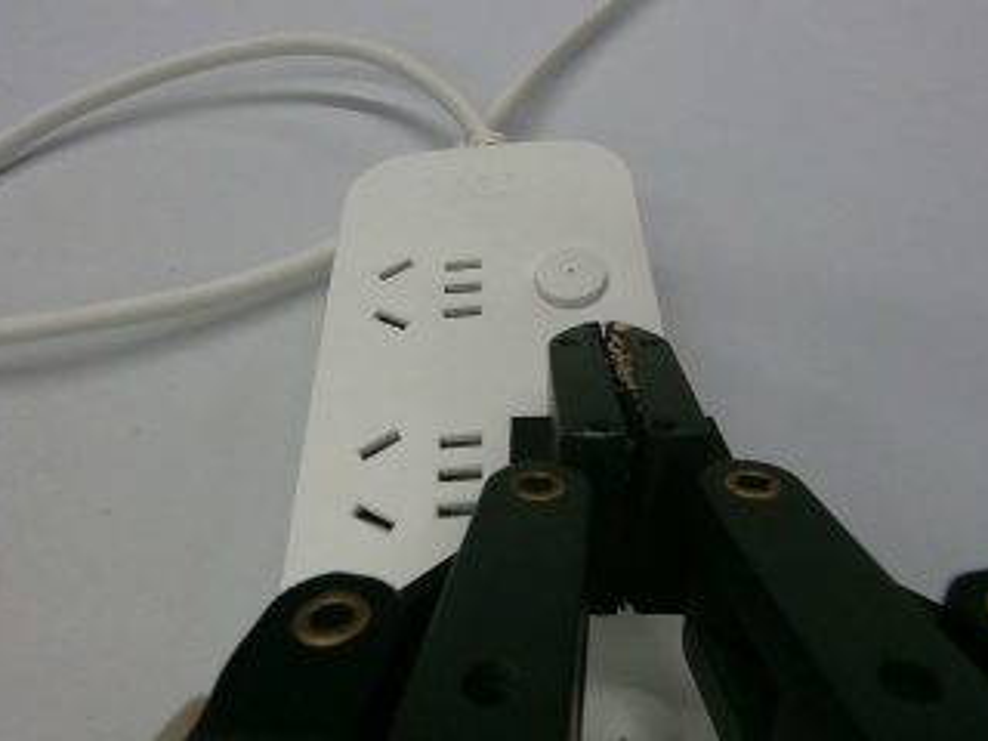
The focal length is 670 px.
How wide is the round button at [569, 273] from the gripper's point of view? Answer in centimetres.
1.3 cm

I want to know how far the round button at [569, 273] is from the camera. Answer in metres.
0.128 m

